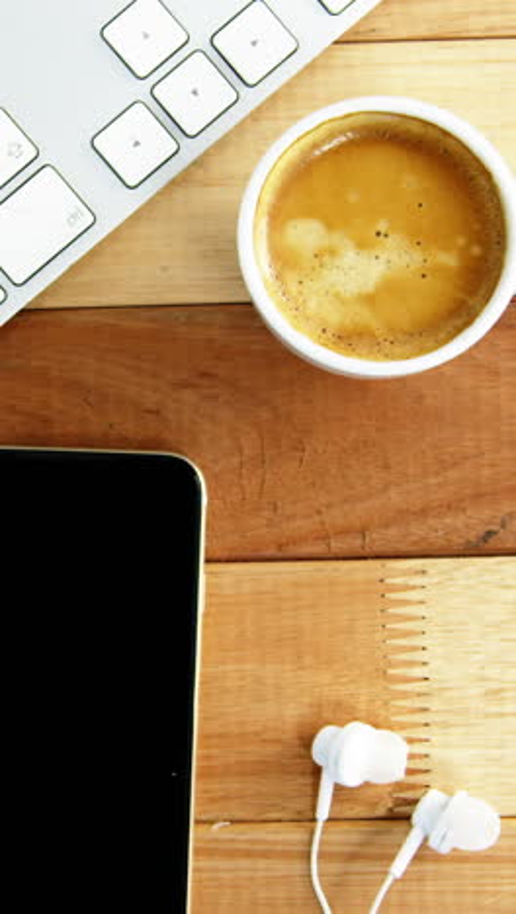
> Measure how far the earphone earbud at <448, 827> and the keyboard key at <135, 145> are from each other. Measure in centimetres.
17.8
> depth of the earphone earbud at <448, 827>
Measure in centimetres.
36.4
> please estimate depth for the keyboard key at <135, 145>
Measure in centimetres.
35.7
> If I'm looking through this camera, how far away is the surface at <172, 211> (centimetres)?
37.5
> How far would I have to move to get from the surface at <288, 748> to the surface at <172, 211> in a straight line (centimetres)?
13.6
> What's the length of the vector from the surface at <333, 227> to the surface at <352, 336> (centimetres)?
2.6
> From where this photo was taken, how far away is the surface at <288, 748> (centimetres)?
37.6
